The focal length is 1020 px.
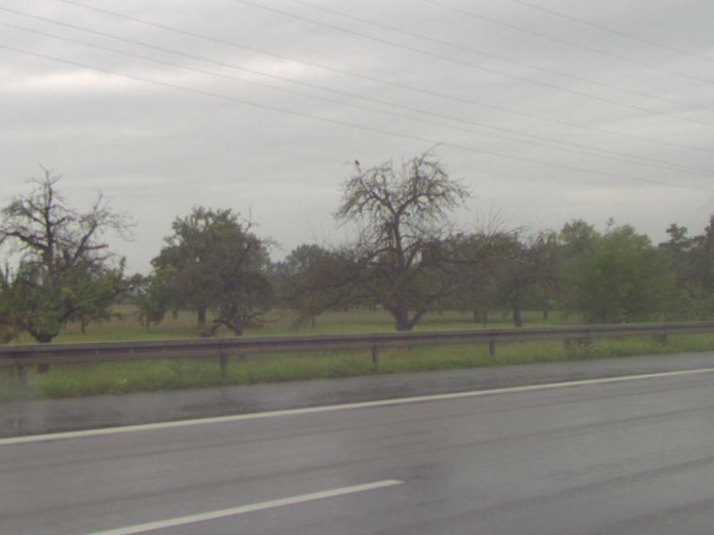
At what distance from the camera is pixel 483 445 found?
32.2 ft

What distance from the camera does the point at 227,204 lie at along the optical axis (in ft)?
218

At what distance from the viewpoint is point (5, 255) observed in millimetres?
34836

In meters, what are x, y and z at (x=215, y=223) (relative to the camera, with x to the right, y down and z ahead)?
(-9.35, -2.76, 65.99)

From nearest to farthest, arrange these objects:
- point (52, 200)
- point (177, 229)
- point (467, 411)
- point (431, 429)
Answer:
point (431, 429) → point (467, 411) → point (52, 200) → point (177, 229)

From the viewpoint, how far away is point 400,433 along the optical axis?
10561 mm

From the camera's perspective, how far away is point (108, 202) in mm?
34814

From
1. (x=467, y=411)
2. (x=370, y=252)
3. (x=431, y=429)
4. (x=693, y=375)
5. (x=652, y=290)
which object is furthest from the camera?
(x=652, y=290)

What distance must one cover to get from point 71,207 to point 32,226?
202 centimetres

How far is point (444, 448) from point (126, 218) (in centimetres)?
2650

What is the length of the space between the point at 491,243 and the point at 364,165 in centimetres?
679

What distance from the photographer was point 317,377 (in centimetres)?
1807

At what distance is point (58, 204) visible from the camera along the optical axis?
3395cm

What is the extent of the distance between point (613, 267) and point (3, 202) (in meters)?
41.6

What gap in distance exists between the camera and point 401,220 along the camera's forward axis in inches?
1888

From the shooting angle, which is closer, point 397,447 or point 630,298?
point 397,447

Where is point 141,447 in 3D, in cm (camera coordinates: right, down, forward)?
(-201, 161, 927)

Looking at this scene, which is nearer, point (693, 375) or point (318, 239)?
point (693, 375)

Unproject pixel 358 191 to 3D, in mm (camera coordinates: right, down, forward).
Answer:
(-86, -3369, 47798)

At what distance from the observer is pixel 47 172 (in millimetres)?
32618

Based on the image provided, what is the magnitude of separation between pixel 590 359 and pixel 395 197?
89.0 ft

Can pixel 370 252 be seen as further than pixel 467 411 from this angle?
Yes

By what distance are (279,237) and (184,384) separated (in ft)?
83.3
